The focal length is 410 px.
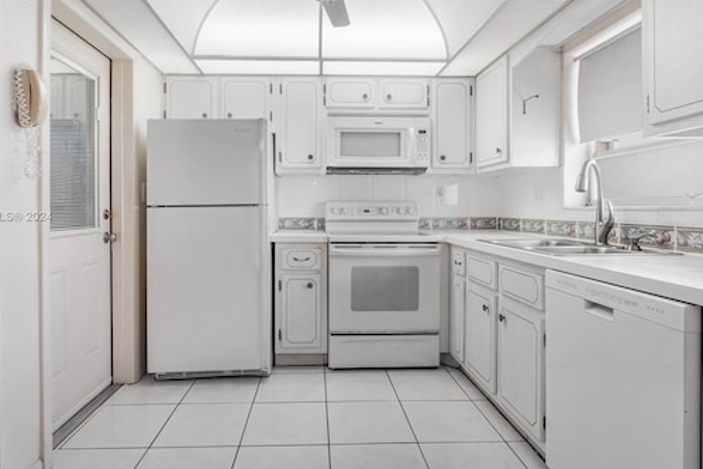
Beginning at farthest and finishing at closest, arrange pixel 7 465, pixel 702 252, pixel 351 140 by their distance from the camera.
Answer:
pixel 351 140 → pixel 702 252 → pixel 7 465

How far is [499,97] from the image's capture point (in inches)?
113

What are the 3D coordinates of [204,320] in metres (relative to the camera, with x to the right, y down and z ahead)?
(-0.96, 0.55, 2.59)

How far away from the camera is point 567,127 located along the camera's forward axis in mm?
2638

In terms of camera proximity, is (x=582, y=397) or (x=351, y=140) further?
(x=351, y=140)

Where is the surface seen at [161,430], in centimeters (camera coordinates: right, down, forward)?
(-98, 100, 205)

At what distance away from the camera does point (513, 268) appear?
6.77ft

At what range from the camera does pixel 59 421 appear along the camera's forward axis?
205cm

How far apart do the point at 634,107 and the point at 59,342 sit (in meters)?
3.21

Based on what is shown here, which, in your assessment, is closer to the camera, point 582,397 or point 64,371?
point 582,397

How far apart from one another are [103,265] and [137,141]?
83 centimetres

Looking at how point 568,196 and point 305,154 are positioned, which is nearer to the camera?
point 568,196

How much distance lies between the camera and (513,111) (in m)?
2.71

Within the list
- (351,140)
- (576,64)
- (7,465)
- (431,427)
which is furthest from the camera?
(351,140)

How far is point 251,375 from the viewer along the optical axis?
273 cm

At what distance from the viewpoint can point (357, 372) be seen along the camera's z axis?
112 inches

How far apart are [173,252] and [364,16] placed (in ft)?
6.81

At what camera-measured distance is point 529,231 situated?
311cm

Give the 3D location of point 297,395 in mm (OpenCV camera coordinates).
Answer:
(-334, 968, 2481)

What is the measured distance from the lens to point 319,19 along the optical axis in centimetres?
278

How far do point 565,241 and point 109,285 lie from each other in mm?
2837

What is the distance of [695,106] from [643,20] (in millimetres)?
484

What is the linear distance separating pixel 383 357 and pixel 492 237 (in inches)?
43.6
